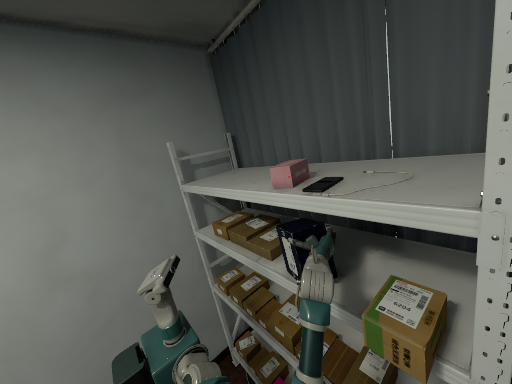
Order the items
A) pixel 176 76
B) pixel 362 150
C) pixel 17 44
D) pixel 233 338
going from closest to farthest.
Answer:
pixel 362 150, pixel 17 44, pixel 176 76, pixel 233 338

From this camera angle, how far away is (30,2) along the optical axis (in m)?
0.916

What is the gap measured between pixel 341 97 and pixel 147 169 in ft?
4.212

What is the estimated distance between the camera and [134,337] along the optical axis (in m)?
1.407

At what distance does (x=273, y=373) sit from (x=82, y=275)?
143.5cm

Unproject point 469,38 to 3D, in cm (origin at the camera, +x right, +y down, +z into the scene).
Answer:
(65.4, -47.0, 61.2)

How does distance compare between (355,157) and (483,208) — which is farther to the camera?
(355,157)

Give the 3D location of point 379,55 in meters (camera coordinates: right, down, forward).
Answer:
(0.491, -0.543, 0.794)

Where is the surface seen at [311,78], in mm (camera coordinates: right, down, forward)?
(284, -580, 1021)

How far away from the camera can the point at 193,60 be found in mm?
1556

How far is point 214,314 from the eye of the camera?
1.803m

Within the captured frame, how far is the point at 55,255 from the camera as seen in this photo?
113.2 cm

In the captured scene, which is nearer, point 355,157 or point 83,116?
point 355,157

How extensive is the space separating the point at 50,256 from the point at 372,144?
179.7 cm

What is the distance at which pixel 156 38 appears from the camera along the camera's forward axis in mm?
1377

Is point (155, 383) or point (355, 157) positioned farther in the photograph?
point (355, 157)

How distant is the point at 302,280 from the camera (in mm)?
462

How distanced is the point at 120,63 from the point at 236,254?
139.1 centimetres

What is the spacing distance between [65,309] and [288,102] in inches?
70.40

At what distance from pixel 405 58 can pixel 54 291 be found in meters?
2.042

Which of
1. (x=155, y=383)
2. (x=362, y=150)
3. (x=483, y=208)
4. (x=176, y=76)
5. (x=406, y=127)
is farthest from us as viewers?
(x=176, y=76)

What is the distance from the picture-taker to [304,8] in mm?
941

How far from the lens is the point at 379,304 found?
0.493m
